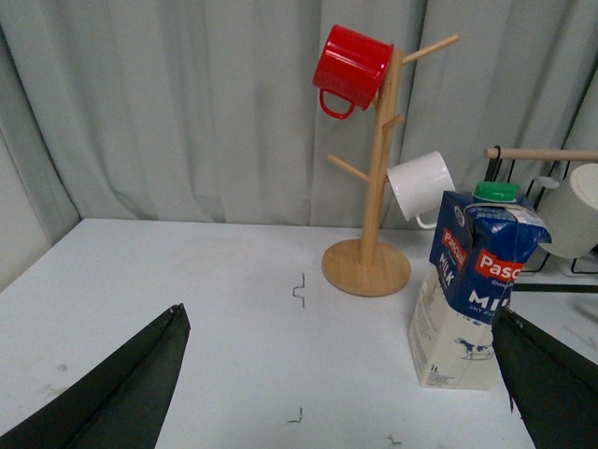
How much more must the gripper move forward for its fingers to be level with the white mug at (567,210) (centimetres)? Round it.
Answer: 30 cm ahead.
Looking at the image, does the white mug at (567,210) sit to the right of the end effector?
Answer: Yes.
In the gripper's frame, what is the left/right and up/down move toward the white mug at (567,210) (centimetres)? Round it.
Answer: Go 30 cm to the right and 13 cm down.
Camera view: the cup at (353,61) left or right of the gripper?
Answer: Right for the cup at (353,61).
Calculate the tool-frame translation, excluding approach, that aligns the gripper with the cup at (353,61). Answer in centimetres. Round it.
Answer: Aligning the claw with the cup at (353,61) in the gripper frame takes 5 cm to the right and 3 cm up.
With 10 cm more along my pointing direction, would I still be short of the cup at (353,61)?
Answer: Yes.
